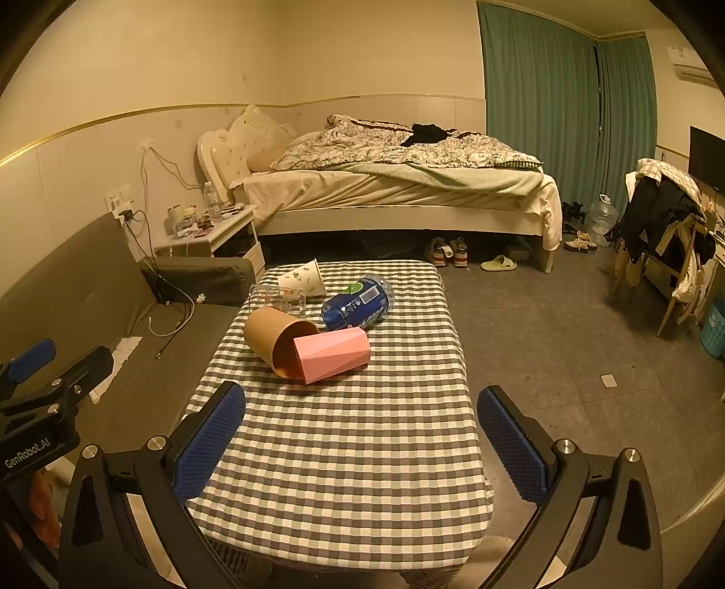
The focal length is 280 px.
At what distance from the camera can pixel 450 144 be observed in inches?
62.13

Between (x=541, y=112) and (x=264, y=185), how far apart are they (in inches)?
114.43

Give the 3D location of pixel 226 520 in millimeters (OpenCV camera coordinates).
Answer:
(-147, 235, 208)

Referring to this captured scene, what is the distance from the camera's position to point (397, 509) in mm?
225

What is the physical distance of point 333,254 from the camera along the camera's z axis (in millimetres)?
1801

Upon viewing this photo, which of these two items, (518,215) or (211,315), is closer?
(211,315)

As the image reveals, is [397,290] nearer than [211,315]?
Yes

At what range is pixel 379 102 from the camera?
2268 millimetres

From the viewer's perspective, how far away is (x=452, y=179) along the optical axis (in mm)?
1260

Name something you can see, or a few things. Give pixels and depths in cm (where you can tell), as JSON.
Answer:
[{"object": "pink faceted cup", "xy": [333, 354], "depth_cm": 35.0}, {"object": "white patterned cup", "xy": [304, 279], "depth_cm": 49.6}, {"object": "blue bottle", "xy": [358, 302], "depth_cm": 41.9}, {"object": "clear glass", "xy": [277, 299]}, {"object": "checked tablecloth", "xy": [345, 453], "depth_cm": 28.4}, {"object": "brown paper cup", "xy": [279, 340]}]

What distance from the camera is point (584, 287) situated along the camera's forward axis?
134.8 centimetres

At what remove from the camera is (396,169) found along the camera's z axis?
4.348 feet

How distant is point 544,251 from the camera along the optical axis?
145.4 cm

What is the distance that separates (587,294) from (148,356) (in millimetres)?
2166

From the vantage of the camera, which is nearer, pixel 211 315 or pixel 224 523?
pixel 224 523

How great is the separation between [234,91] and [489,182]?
6.301 feet

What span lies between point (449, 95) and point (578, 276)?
209.7 centimetres

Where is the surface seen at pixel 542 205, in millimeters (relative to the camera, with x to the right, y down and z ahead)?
(1017, -553, 1263)
